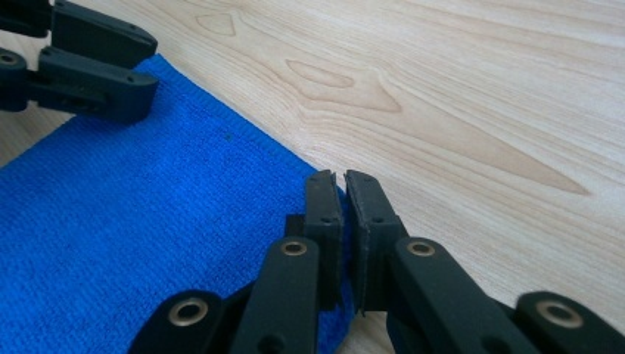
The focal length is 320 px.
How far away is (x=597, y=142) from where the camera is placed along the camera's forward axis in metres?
0.12

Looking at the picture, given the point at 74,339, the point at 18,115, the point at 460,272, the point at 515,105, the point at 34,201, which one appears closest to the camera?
the point at 460,272

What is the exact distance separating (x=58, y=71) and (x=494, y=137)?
0.544ft

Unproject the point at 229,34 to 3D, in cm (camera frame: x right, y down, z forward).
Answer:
(-4.5, -7.7, 17.3)

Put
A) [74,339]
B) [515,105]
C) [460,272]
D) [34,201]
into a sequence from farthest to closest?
[515,105] > [34,201] > [74,339] > [460,272]

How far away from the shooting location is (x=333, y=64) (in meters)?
0.15

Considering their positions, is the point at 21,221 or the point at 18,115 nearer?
the point at 21,221

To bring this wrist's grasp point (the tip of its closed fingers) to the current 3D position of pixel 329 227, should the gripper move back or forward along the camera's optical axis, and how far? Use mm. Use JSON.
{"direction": "back", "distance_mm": 39}

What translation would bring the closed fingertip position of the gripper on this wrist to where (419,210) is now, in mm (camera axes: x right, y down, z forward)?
(30, 6, 3)

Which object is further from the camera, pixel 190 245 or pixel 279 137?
pixel 279 137

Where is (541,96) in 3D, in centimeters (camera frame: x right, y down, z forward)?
(9.5, -3.3, 13.1)

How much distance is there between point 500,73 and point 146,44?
16.2 cm

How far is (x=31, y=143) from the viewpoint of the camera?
0.506ft

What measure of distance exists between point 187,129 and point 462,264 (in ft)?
0.37

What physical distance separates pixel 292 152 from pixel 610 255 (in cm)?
10.9

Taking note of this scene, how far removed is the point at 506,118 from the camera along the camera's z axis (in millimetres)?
128

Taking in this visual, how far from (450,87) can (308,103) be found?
0.06m

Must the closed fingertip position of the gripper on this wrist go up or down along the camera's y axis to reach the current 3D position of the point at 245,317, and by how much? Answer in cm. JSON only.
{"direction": "down", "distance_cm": 1.6}

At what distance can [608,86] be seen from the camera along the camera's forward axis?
0.425ft

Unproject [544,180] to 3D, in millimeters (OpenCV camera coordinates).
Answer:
(84, 1, 115)

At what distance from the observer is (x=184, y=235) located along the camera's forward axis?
9.7 centimetres

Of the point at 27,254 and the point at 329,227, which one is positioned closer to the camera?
the point at 329,227

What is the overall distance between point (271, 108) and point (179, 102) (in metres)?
0.04

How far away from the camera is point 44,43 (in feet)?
0.62

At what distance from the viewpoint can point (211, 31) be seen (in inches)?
6.91

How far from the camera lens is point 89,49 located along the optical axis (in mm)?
147

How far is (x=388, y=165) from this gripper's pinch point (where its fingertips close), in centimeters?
2.7
